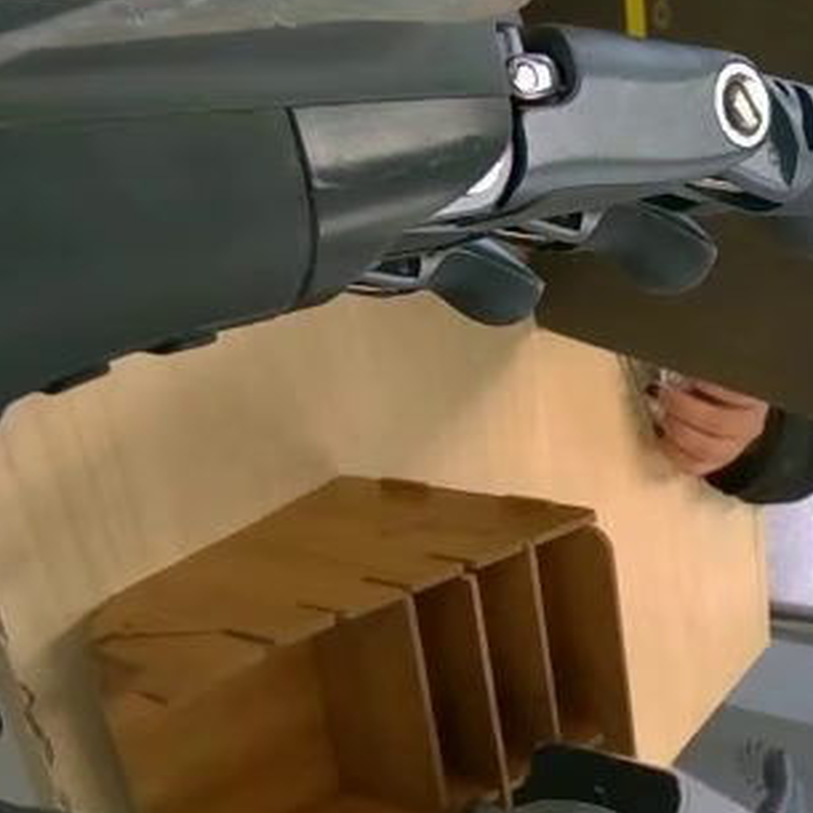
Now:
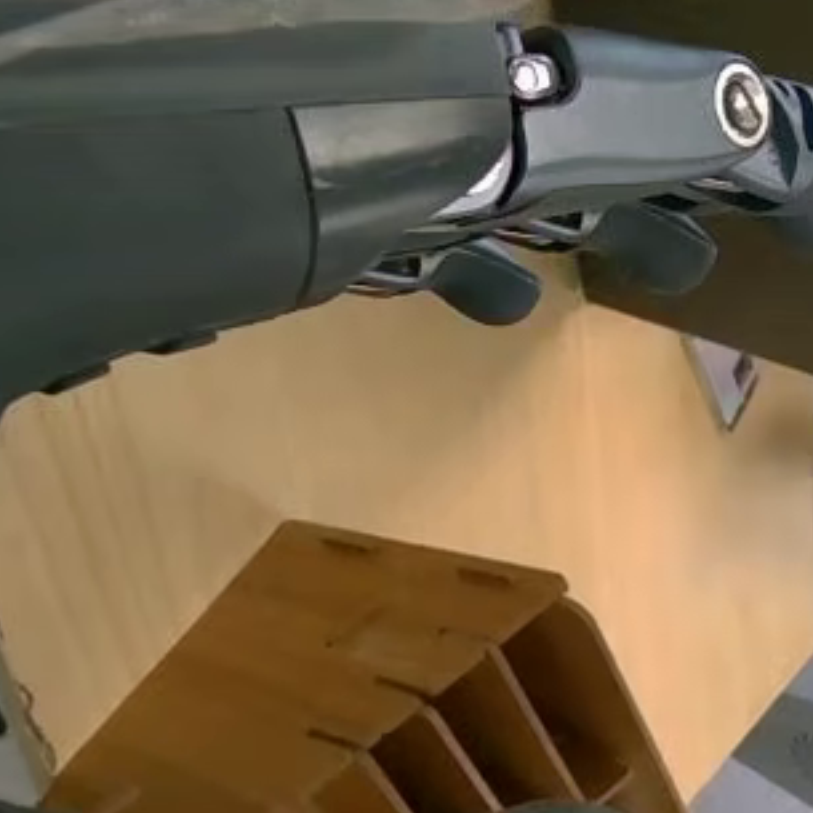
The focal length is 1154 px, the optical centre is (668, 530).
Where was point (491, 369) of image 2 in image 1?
[450, 390]
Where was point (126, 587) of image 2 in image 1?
[116, 593]
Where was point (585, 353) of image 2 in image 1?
[536, 377]
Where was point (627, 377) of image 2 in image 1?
[574, 400]
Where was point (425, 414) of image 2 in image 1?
[388, 433]
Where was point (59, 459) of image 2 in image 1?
[57, 475]
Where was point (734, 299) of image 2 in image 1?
[674, 327]
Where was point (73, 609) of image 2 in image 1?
[67, 612]
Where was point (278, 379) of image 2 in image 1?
[254, 401]
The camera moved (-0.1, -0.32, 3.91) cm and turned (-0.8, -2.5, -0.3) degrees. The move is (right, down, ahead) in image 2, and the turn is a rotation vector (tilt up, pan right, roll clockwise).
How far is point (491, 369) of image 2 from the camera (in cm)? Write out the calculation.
Same point in image 1: (450, 390)
Lens distortion: small
With the camera's turn undone = (450, 390) rotated by (0.8, 2.5, 0.3) degrees = (502, 374)
Shift in x = 502 - 491 = 11 px
Pixels from centre = 502 - 668 = -166 px
Depth = (focal length * move right - pixels from centre * move ahead) / shift = (1154 * (-0.1) - (-166) * 3.91) / 11 = (-115.4 - (-649.06)) / 11 = 533.66 / 11 = 48.5 cm
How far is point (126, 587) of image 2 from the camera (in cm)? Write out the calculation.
Same point in image 1: (116, 593)
Lens distortion: small
With the camera's turn undone = (116, 593) rotated by (0.8, 2.5, 0.3) degrees = (177, 573)
Shift in x = 177 - 126 = 51 px
Pixels from centre = 177 - 668 = -491 px
Depth = (focal length * move right - pixels from centre * move ahead) / shift = (1154 * (-0.1) - (-491) * 3.91) / 51 = (-115.4 - (-1919.81)) / 51 = 1804.41 / 51 = 35.4 cm
